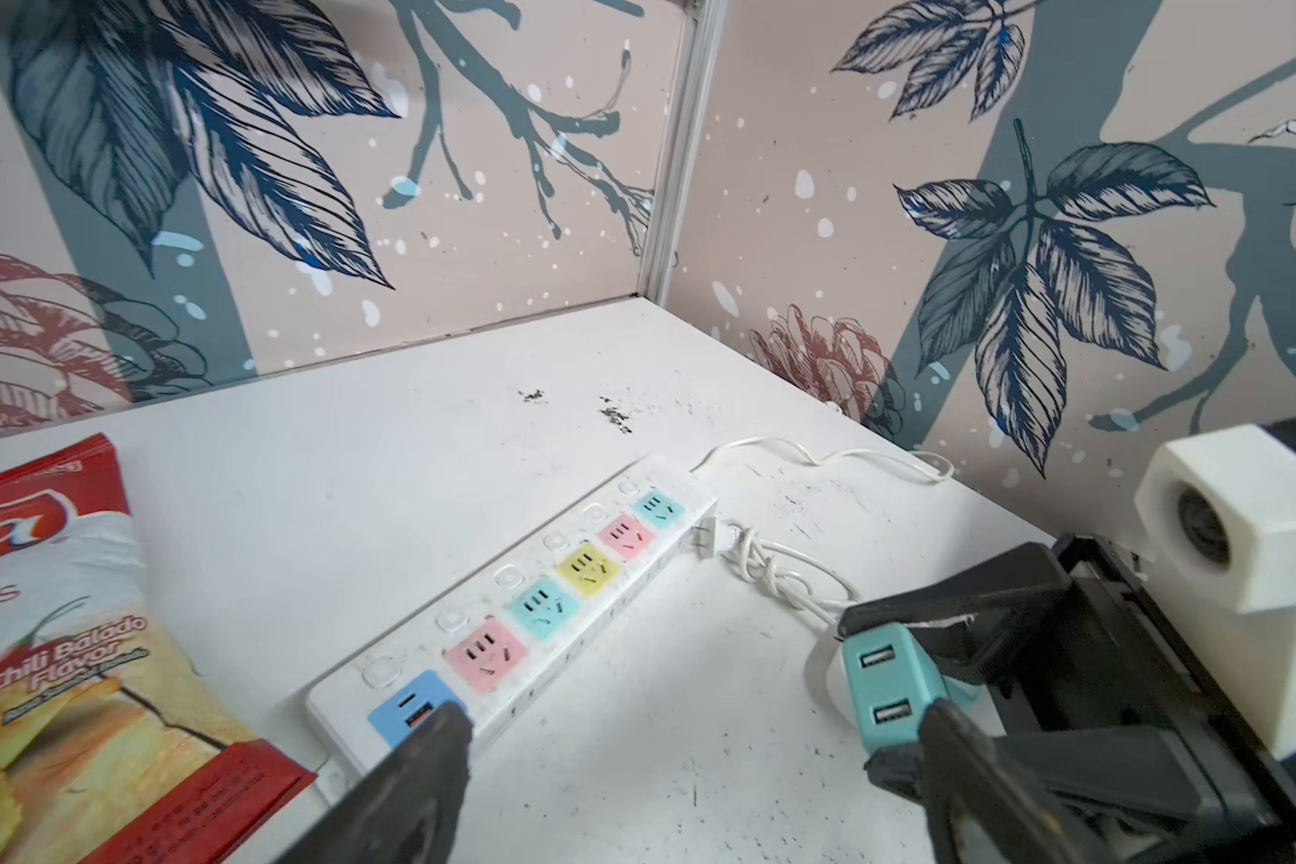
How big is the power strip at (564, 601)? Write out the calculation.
Actual span ≈ 29.0 cm
Edges: (343, 757), (715, 496)
Apparent span = √((715 - 343)² + (757 - 496)²) = 454 px
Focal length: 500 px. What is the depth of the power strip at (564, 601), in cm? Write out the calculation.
Depth = focal length × actual span / apparent span = 500 × 29.0 / 454 = 31.9 cm
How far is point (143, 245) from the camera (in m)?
0.40
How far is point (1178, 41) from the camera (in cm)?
43.7
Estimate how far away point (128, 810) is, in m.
0.19
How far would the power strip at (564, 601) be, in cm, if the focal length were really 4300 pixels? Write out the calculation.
Depth = focal length × actual span / apparent span = 4300 × 29.0 / 454 = 274.7 cm
